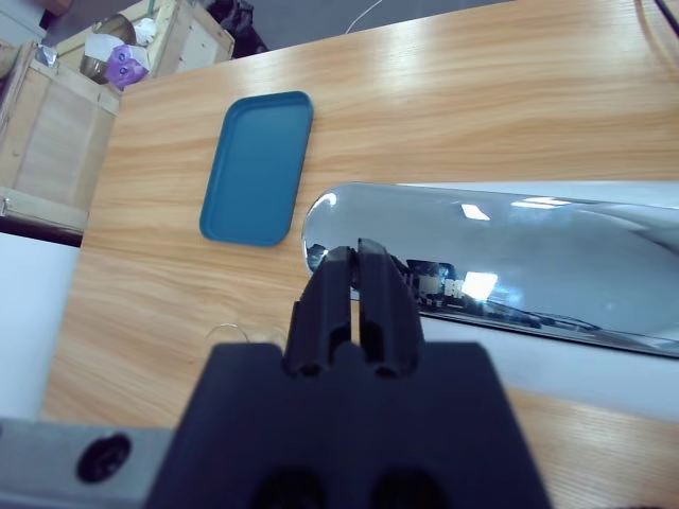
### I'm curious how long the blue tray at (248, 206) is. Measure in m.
0.240 m

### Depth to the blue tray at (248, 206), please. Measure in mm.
477 mm

